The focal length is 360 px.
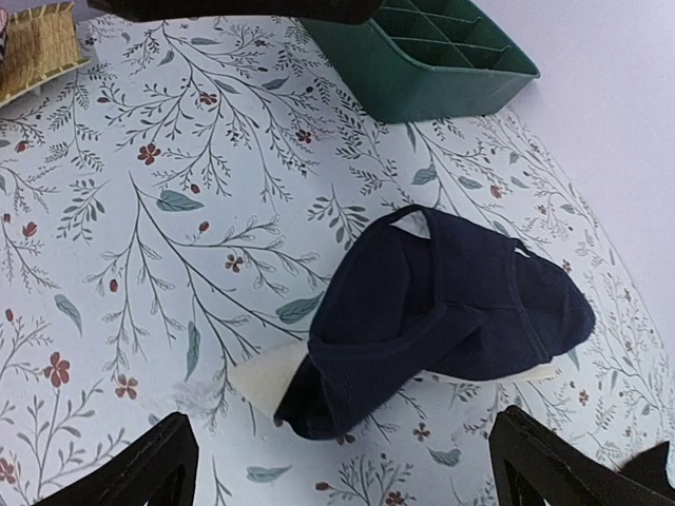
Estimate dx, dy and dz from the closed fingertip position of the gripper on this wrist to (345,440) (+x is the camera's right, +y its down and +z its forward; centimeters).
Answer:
(0.2, 6.4, 10.5)

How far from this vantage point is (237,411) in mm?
187

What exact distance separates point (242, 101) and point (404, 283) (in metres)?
0.203

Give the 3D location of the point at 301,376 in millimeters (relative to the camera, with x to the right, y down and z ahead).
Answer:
(-20, 65, 176)

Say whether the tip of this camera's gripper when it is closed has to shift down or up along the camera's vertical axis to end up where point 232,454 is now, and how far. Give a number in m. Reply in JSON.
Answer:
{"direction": "down", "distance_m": 0.063}

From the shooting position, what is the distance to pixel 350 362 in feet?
0.538

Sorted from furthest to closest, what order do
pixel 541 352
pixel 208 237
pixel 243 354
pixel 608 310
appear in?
1. pixel 608 310
2. pixel 541 352
3. pixel 208 237
4. pixel 243 354

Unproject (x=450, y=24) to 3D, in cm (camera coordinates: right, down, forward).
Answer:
(14.0, -28.3, 37.5)

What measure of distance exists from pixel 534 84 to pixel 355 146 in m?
0.300

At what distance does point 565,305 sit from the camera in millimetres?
268

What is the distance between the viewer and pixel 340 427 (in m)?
0.162

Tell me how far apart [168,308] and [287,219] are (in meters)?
0.102

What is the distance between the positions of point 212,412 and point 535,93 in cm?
50.9

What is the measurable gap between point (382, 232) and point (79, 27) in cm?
38.5

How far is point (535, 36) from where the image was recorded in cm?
36.6

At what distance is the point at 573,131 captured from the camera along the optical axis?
0.388 meters

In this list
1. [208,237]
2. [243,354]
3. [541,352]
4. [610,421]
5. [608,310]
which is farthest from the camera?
[608,310]

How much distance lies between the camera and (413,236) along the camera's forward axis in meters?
0.278

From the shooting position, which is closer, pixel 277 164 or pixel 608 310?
pixel 277 164

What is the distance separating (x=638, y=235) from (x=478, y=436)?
0.363m

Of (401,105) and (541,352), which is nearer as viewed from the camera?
(541,352)

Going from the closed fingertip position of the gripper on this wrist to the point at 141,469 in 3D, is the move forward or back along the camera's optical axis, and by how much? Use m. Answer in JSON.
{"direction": "back", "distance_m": 0.028}

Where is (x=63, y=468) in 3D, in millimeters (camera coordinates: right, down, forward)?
(-156, 123, 135)

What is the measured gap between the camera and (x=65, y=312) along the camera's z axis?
17.2 cm

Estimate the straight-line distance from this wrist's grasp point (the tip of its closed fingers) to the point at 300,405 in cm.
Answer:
8.8

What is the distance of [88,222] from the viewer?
0.653 feet

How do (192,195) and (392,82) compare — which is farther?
(392,82)
